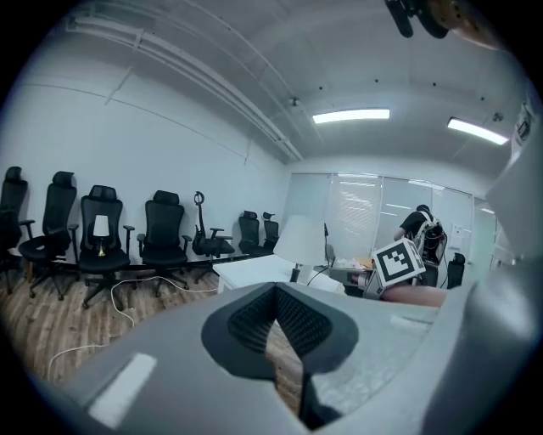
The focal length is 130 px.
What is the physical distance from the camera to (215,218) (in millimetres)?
2046

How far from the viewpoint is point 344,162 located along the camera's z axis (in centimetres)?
242.3

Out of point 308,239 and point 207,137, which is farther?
point 207,137

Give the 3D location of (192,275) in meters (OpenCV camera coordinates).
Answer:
(-1.126, 0.807, 1.565)

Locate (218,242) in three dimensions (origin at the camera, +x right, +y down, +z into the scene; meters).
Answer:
(-0.673, 0.300, 1.541)

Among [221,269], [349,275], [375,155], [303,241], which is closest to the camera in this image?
[349,275]

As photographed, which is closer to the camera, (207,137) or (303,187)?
(207,137)

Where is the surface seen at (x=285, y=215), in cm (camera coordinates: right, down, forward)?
(34.5, -8.6, 318.5)

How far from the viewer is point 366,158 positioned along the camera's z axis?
2152 millimetres

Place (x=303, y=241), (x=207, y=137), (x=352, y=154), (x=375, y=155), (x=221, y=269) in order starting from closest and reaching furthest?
(x=303, y=241) < (x=221, y=269) < (x=207, y=137) < (x=375, y=155) < (x=352, y=154)

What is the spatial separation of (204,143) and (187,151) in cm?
32.2

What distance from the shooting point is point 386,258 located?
0.167m

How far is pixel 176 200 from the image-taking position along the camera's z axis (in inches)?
56.86

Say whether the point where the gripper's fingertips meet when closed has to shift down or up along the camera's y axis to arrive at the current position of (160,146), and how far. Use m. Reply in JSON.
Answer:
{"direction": "up", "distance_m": 0.975}

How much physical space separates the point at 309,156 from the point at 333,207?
1432 mm

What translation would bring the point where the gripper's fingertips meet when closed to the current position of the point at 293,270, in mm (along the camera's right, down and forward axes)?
(84, 161, 395)

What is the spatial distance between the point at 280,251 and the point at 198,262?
6.566ft

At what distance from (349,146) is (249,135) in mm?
2174

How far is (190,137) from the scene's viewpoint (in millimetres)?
1472

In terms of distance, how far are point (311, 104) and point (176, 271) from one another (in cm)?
356.3

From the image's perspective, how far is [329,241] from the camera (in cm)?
247.7

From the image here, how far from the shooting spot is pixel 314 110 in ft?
6.434

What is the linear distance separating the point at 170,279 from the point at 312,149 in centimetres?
377.0

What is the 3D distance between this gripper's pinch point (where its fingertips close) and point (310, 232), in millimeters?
363

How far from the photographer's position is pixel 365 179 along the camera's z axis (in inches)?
85.19

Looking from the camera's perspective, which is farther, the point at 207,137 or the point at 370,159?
the point at 370,159

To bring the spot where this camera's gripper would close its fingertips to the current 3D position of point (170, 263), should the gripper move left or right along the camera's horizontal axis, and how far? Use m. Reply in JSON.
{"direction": "left", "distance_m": 1.018}
